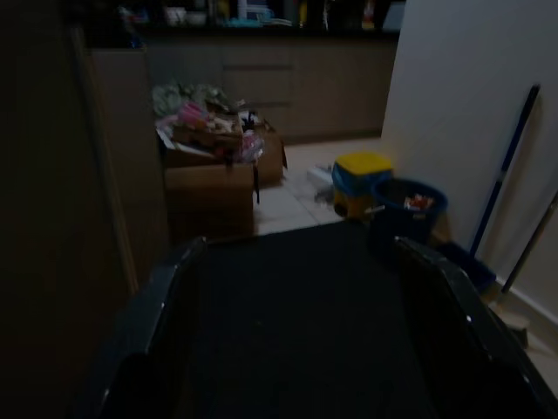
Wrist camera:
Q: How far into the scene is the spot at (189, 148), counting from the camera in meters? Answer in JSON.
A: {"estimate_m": 1.39}
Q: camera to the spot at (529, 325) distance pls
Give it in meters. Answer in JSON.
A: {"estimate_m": 1.15}
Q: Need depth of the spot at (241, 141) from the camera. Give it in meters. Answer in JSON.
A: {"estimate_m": 1.47}
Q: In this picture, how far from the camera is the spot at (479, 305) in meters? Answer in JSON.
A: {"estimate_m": 0.07}
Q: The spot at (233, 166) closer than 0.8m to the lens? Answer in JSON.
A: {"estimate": false}
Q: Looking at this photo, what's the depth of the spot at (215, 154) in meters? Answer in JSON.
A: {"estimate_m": 1.43}
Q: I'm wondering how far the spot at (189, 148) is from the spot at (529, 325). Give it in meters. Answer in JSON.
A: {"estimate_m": 1.34}
